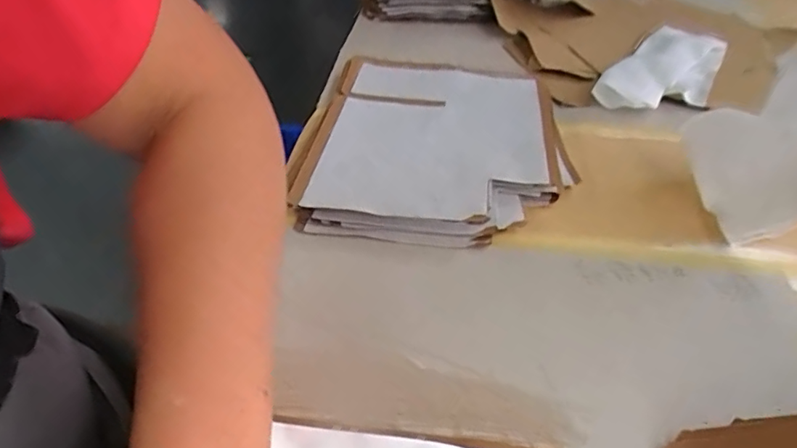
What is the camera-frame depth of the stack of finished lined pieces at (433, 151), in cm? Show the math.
Edge pixels: (294, 151), (579, 179)
Actual size across the line of sight ≈ 25.0 cm
Apparent size = sqrt((579 - 294)^2 + (179 - 151)^2) = 286 px
Focal length ≈ 560 px
Depth = focal length * actual size / apparent size = 560 * 25.0 / 286 = 49.0 cm
